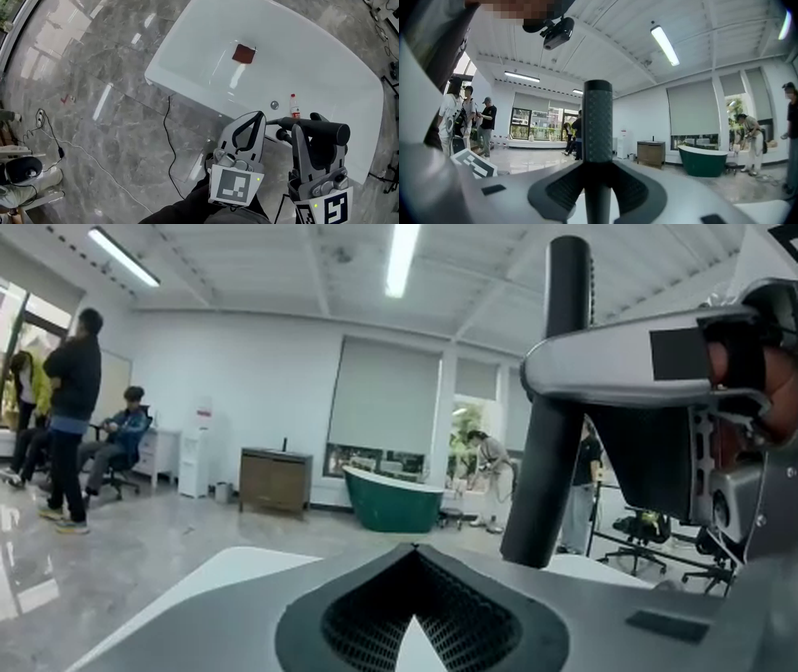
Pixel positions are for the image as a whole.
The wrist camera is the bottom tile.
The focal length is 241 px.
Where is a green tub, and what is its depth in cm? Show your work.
Location: (395, 495)
Edges: (349, 495), (438, 516)
Apparent span = √((438 − 349)² + (516 − 495)²) = 91 px
True span ≈ 105.9 cm
Depth = focal length × true span ÷ apparent span = 241 × 105.9 ÷ 91 = 280.5 cm
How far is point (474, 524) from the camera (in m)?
3.125
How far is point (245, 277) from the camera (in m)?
2.393
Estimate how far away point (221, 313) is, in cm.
285.5
